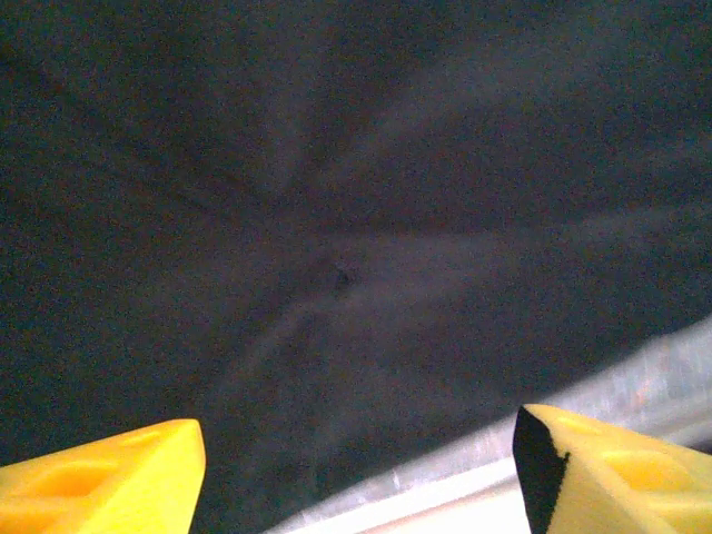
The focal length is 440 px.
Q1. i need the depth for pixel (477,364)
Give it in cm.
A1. 24.5 centimeters

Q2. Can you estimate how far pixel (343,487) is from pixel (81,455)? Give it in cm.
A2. 18.2 centimeters

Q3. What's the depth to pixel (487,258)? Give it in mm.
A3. 236 millimeters

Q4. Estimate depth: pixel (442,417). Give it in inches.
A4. 9.5 inches

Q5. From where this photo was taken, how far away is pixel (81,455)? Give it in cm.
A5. 7.1 centimeters

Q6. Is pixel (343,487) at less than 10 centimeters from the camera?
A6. no

